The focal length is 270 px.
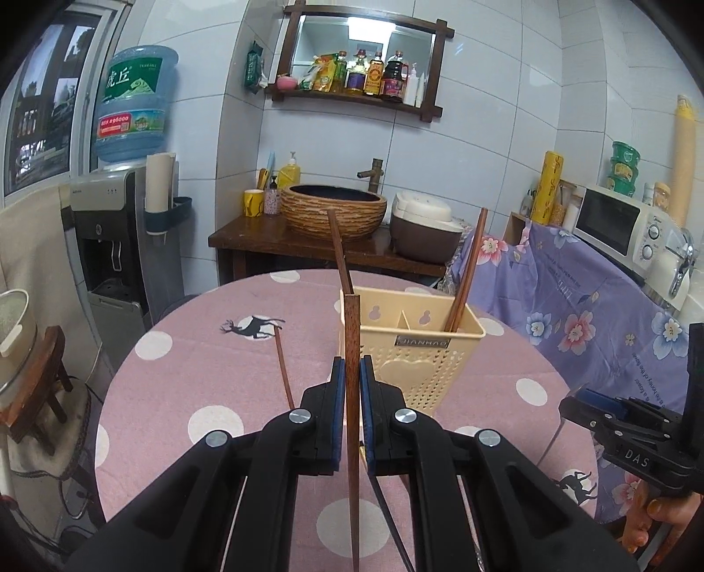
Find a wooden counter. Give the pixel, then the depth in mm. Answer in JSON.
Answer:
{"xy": [325, 251], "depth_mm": 813}

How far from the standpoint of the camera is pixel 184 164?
71.4cm

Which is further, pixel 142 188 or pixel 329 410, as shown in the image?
pixel 142 188

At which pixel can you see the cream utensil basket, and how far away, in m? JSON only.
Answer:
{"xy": [440, 361], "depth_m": 0.251}

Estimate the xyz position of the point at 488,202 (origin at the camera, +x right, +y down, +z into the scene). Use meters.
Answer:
(0.680, -0.469, 1.177)

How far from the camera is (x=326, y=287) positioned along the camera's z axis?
59.7 centimetres

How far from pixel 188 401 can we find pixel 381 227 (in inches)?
39.35

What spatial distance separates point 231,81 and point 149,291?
74.8cm

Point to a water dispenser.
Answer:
[118, 246]

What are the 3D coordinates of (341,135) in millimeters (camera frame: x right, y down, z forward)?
(-52, -703, 1040)

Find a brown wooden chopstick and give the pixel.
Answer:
[352, 325]

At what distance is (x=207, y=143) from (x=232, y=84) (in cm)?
22.5

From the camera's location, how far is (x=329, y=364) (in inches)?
15.41

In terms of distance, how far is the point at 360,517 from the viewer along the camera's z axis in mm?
199

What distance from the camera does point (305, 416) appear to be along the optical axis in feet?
0.243

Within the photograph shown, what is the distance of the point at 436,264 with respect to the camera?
0.843 metres

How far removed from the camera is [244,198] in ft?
3.293

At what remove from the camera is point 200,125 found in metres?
0.652

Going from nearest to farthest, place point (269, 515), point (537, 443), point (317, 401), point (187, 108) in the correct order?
point (269, 515) → point (317, 401) → point (537, 443) → point (187, 108)

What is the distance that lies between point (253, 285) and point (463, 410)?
0.469 m

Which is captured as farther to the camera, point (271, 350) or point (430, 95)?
point (430, 95)
